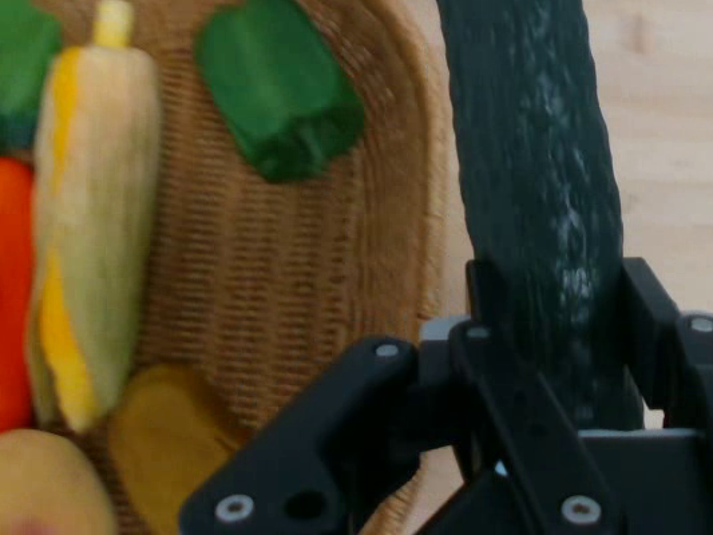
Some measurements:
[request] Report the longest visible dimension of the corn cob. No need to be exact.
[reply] Based on the photo, the length of the corn cob is estimated at 207 millimetres.
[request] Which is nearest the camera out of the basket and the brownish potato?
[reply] Of the basket and the brownish potato, the one in front from the camera's view is the brownish potato.
